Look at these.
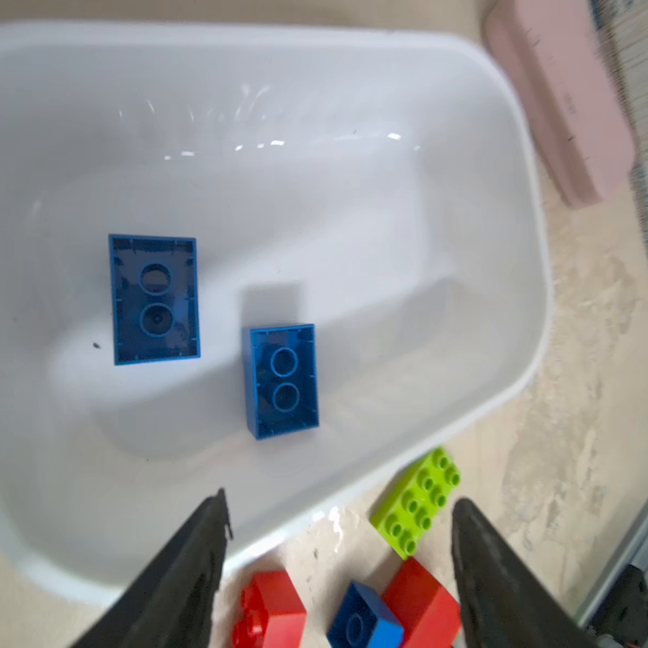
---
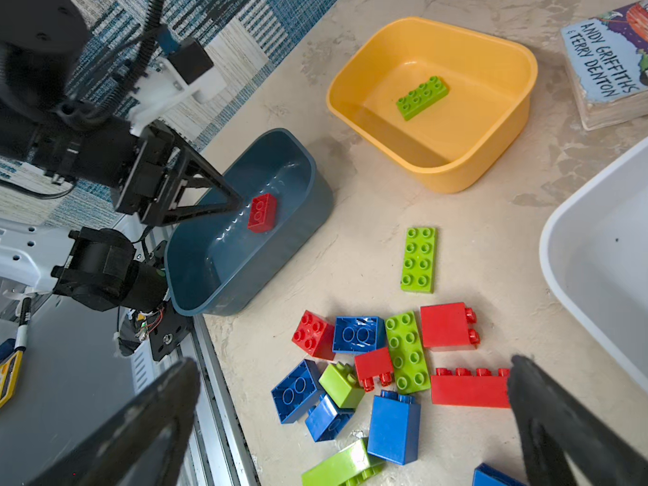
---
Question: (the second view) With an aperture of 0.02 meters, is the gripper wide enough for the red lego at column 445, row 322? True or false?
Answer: false

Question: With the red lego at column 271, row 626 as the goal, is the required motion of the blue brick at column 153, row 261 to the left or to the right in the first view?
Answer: right

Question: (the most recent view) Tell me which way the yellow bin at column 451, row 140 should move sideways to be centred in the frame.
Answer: left

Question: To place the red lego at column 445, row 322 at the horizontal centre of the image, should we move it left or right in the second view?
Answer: left

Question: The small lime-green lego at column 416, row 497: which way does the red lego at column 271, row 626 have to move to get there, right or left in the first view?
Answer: right

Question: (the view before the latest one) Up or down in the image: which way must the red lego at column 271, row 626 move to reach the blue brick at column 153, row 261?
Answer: up

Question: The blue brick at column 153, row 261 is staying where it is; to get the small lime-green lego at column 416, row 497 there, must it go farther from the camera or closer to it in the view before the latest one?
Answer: closer

